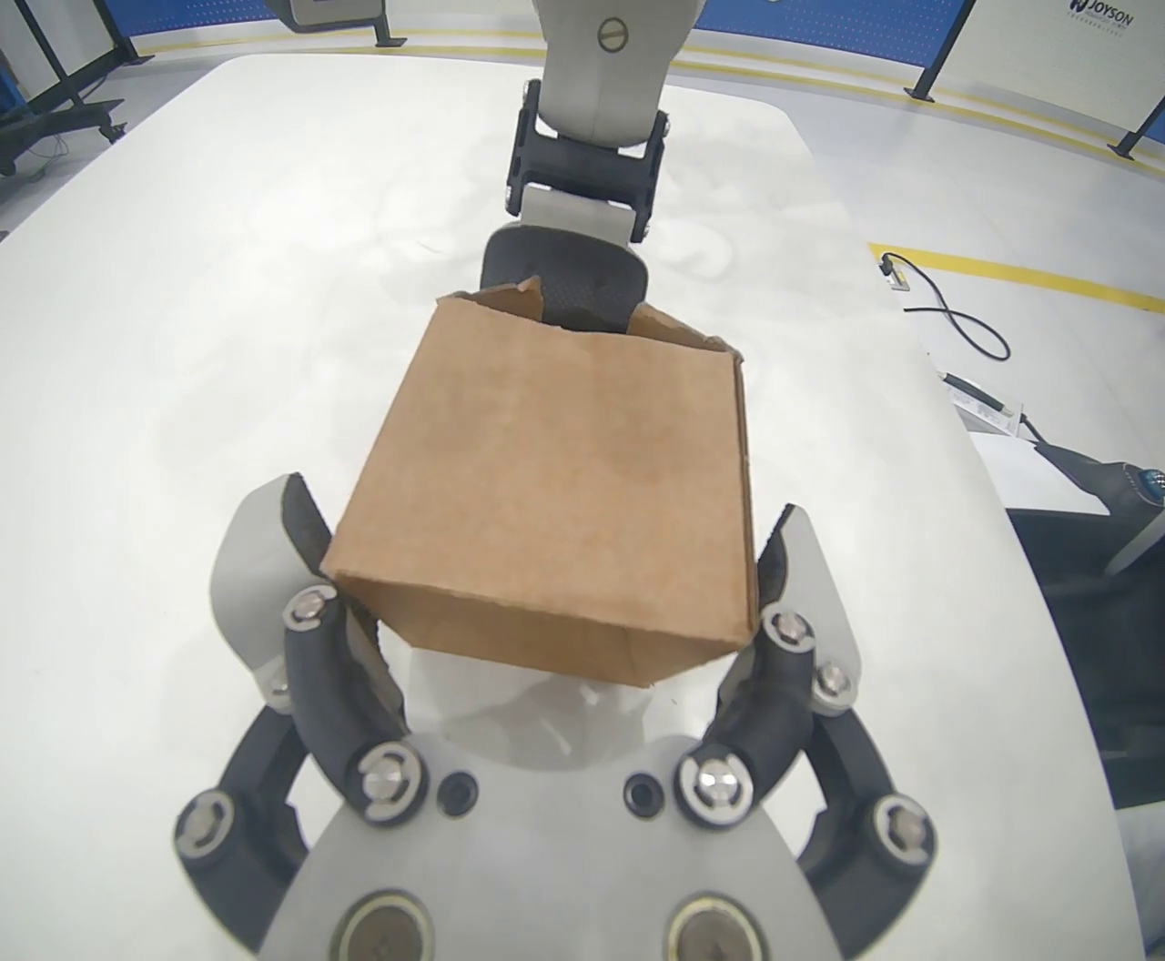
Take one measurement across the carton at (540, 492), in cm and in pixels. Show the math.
Real size ≈ 8.1 cm
Endpoints: (367, 457), (751, 535)
Apparent size = √((751 − 367)² + (535 − 457)²) = 392 px
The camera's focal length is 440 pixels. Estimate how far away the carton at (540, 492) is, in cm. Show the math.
Depth = focal length × real size ÷ apparent size = 440 × 8.1 ÷ 392 = 9.1 cm
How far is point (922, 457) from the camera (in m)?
0.208
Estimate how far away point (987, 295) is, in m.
1.274
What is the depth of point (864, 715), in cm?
14.6
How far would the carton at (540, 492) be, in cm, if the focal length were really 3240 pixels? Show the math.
Depth = focal length × real size ÷ apparent size = 3240 × 8.1 ÷ 392 = 66.9 cm
